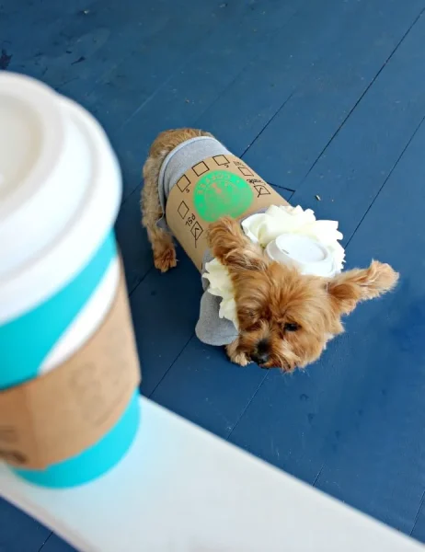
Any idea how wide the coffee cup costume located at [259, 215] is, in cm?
About 14.9 cm.

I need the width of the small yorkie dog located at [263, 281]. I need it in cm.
That'd be about 13.3 cm.

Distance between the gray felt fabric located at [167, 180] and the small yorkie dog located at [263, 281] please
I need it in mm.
I get 254 mm.

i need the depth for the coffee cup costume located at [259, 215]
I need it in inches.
I'd say 41.4 in.

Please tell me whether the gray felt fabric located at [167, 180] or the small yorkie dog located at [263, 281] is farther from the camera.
I'd go with the gray felt fabric.

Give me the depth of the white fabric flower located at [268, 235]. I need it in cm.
103.4 cm or so.

